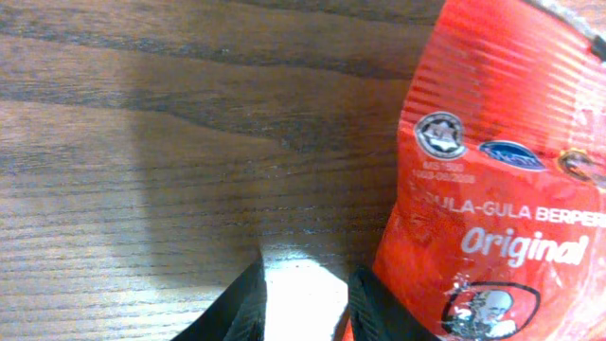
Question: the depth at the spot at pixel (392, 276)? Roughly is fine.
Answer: Around 3 inches.

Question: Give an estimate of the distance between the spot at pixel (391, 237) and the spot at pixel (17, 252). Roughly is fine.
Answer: Around 4 inches.

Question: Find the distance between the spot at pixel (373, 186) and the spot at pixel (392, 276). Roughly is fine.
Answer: Around 1 inch.

